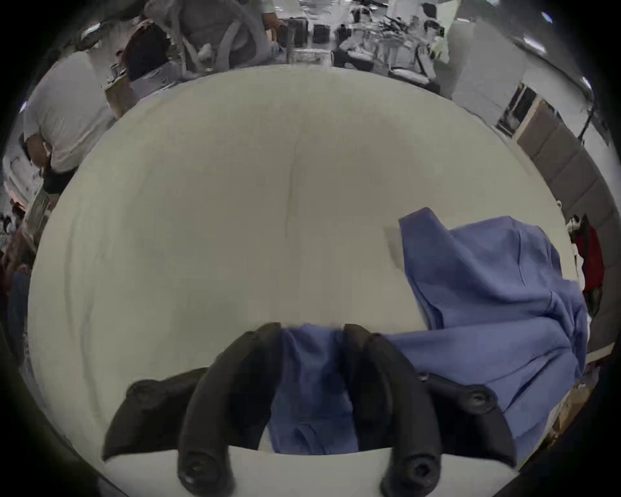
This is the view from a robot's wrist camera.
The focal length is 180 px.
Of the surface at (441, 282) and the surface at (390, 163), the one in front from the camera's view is the surface at (441, 282).
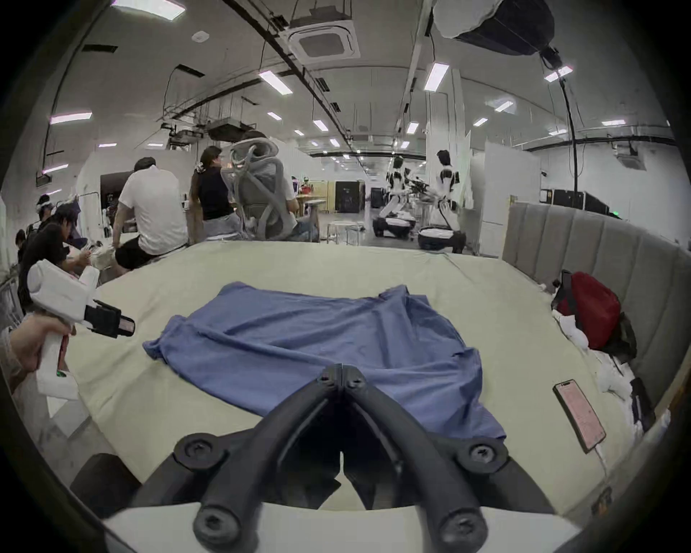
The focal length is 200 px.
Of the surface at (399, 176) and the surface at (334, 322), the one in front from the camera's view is the surface at (334, 322).
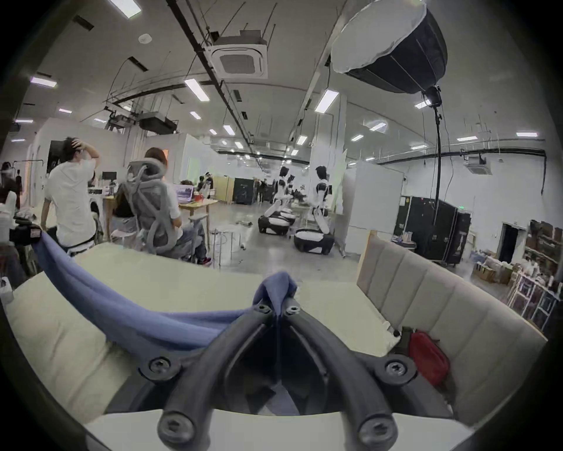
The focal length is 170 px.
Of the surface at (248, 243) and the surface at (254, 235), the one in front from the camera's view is the surface at (248, 243).
